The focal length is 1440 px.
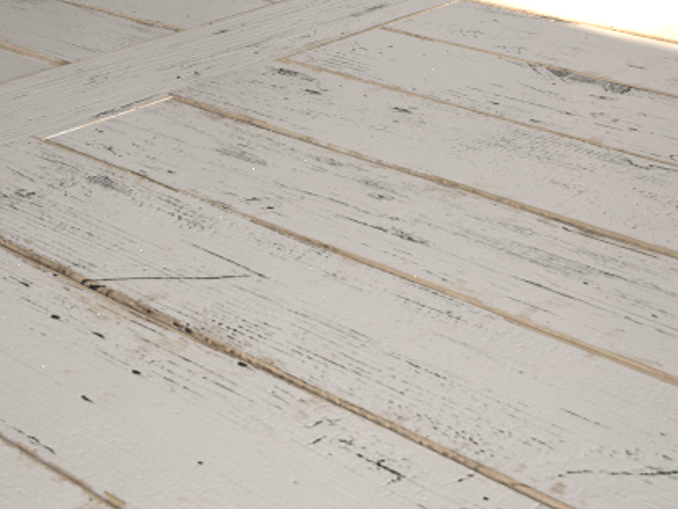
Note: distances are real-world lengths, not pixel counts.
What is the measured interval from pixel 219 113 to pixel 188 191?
0.63 feet

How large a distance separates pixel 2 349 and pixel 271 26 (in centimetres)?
76

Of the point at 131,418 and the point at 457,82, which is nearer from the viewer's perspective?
the point at 131,418

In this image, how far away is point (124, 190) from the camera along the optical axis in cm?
122

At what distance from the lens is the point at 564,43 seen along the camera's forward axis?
158cm

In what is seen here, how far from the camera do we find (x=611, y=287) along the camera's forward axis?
1.04 metres

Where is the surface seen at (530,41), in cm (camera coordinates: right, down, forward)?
(21, -24, 159)

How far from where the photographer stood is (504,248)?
43.5 inches

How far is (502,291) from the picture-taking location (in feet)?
3.42

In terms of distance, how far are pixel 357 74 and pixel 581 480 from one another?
2.44 feet

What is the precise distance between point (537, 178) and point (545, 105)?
19 centimetres

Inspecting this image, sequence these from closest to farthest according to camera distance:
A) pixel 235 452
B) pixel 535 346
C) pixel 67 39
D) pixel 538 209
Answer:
pixel 235 452 → pixel 535 346 → pixel 538 209 → pixel 67 39

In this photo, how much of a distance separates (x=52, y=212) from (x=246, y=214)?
16cm

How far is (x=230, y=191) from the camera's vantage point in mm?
1223

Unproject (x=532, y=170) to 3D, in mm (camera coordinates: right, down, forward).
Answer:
(166, -72, 1244)

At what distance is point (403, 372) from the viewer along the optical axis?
941mm

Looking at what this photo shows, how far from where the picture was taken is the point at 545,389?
3.02 feet

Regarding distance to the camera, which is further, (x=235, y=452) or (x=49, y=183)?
(x=49, y=183)

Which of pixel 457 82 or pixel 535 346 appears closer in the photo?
pixel 535 346

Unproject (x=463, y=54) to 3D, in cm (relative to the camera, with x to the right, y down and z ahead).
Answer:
(14, -22, 155)

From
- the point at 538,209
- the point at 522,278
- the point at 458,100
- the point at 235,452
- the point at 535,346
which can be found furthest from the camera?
the point at 458,100

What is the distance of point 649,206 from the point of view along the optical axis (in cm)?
117

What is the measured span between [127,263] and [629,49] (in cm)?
69
